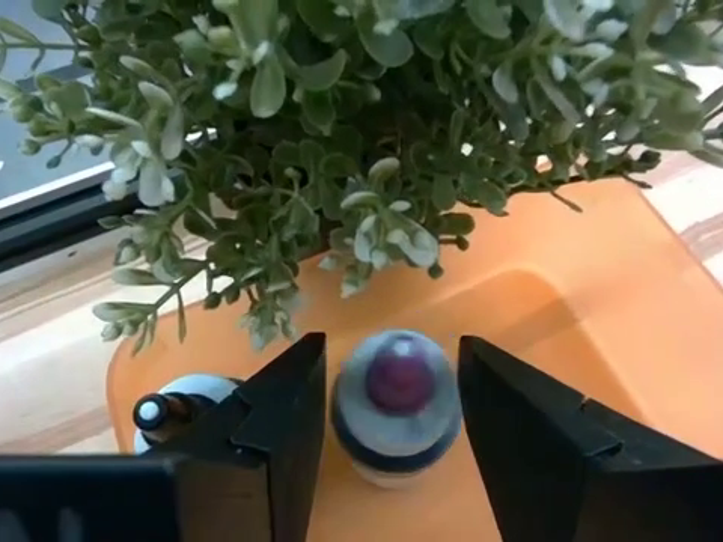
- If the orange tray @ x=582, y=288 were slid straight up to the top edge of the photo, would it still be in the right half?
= yes
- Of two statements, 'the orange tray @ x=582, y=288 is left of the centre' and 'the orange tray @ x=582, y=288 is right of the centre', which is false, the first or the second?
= the first
